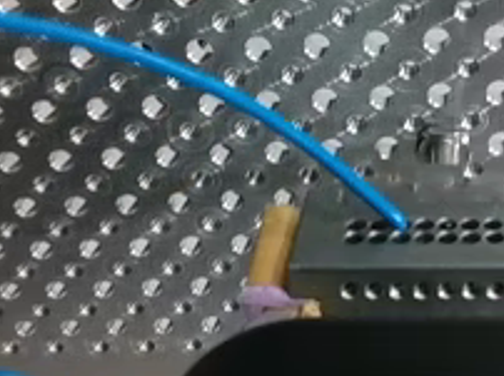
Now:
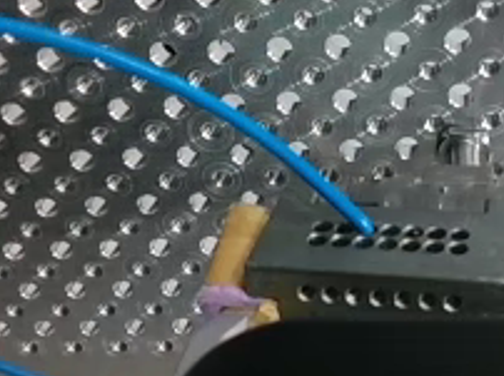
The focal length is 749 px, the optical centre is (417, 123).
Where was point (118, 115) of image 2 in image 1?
[96, 115]
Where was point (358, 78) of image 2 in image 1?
[337, 78]
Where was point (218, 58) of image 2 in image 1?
[196, 58]
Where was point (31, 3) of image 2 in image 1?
[7, 3]
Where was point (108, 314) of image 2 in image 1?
[89, 314]
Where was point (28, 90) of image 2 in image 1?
[6, 90]
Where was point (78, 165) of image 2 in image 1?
[57, 165]
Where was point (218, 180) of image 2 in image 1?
[198, 180]
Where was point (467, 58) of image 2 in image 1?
[446, 58]
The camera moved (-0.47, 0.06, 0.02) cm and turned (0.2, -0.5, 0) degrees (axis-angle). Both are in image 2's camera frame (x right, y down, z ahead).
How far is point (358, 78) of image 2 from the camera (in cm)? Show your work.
Match in image 1: (337, 78)
Lens distortion: small
With the camera's turn undone = (337, 78) rotated by (-0.2, 0.5, 0) degrees = (344, 81)
Disparity in x = 344 - 358 = -14 px
Pixels from centre = 344 - 417 = -73 px
Depth = (focal length · move right - pixels from centre · move ahead) / disparity = (749 · (-0.47) - (-73) · 0.02) / (-14) = (-352.03 - (-1.46)) / (-14) = -350.57 / (-14) = 25.0 cm
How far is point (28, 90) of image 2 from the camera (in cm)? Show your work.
Match in image 1: (6, 90)
Lens distortion: small
With the camera's turn undone = (6, 90) rotated by (-0.2, 0.5, 0) degrees = (15, 93)
Disparity in x = 15 - 28 = -13 px
Pixels from centre = 15 - 417 = -402 px
Depth = (focal length · move right - pixels from centre · move ahead) / disparity = (749 · (-0.47) - (-402) · 0.02) / (-13) = (-352.03 - (-8.04)) / (-13) = -343.99 / (-13) = 26.5 cm
